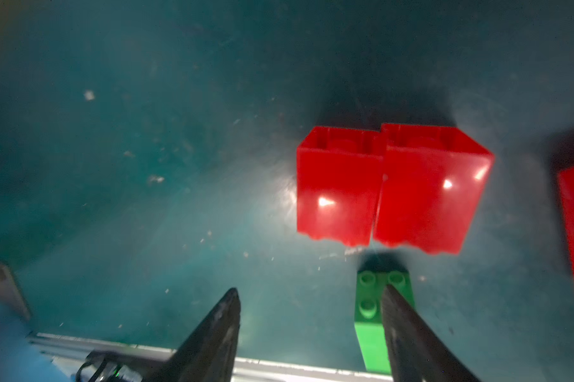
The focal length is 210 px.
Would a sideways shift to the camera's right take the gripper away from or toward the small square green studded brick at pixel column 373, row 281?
toward
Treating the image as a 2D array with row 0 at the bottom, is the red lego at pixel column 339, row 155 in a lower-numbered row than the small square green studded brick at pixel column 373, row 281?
no
